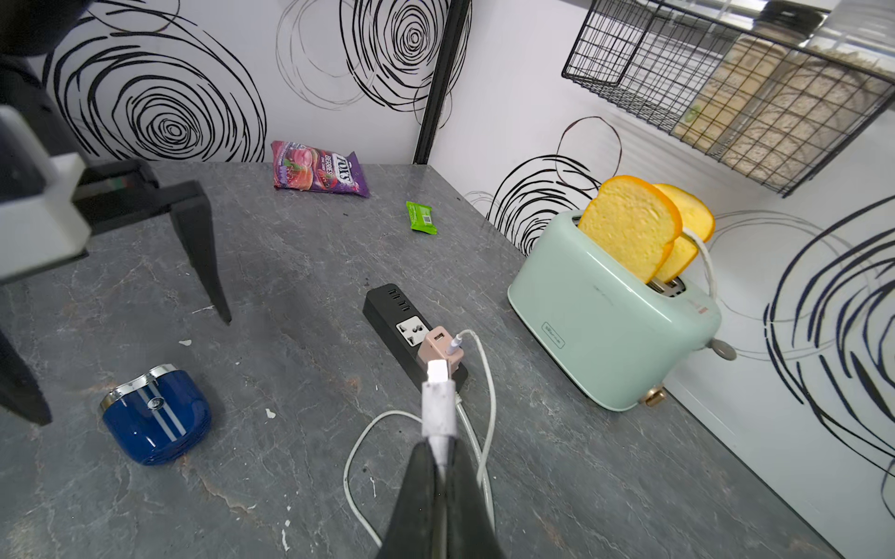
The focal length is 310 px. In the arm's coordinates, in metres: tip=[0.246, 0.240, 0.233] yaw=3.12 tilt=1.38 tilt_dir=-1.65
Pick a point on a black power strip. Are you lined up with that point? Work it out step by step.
Black power strip: pixel (399, 323)
Spot straight below the gripper: (441, 456)
Offset right in the image ~ -0.001 m
Offset up in the image ~ 0.229 m
Image right, in the arm's axes = (cos(yaw), sin(yaw)) = (cos(3.12), sin(3.12)) = (-1.000, 0.022)
Image up, in the arm's axes = (-sin(yaw), cos(yaw)) = (-0.022, -1.000)
Move = offset right * image right + offset up * image up = -0.001 * (-1.000, 0.022) + 0.229 * (-0.022, -1.000) = (-0.004, -0.229) m
New position = tip + move = (0.246, 0.240) + (-0.004, -0.229) = (0.242, 0.011) m
Length of the move = sqrt((-0.004)**2 + (-0.229)**2) = 0.229 m
Lined up (within 0.02 m)? 0.229 >= 0.02, so no
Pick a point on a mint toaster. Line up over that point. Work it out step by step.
Mint toaster: pixel (616, 327)
Spot straight below the gripper: (441, 456)
Offset right in the image ~ 0.246 m
Offset up in the image ~ 0.215 m
Image right, in the arm's axes = (cos(yaw), sin(yaw)) = (cos(3.12), sin(3.12)) = (-1.000, 0.022)
Image up, in the arm's axes = (-sin(yaw), cos(yaw)) = (-0.022, -1.000)
Move = offset right * image right + offset up * image up = 0.246 * (-1.000, 0.022) + 0.215 * (-0.022, -1.000) = (-0.251, -0.210) m
New position = tip + move = (0.246, 0.240) + (-0.251, -0.210) = (-0.005, 0.030) m
Length of the move = sqrt((-0.251)**2 + (-0.210)**2) = 0.327 m
Already lined up (within 0.02 m)? 0.327 >= 0.02, so no
